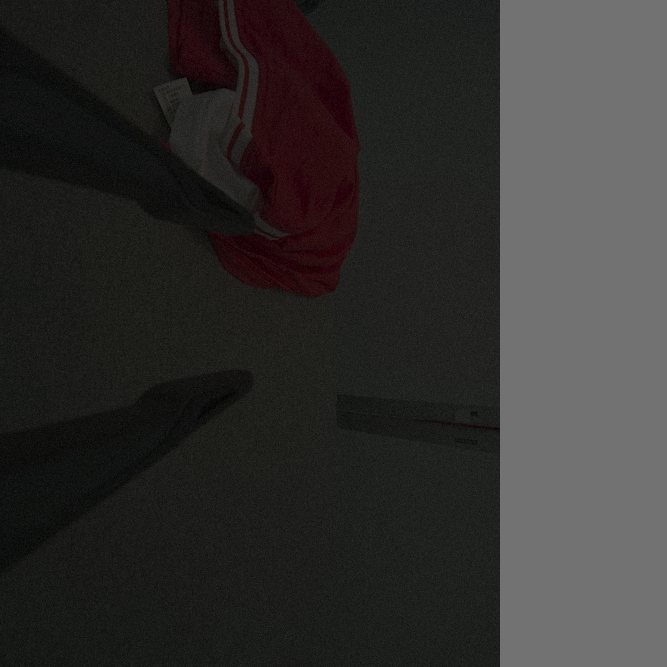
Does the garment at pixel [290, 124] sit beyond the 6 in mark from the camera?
Yep.
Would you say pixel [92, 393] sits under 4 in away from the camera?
Nope.
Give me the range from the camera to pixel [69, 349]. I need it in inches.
7.0
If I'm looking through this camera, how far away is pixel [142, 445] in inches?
2.9
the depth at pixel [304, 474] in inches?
14.0
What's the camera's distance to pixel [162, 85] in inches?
8.7
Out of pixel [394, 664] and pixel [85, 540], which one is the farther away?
pixel [394, 664]
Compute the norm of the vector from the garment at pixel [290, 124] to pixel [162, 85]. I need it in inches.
3.8
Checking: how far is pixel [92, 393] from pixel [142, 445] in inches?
5.0
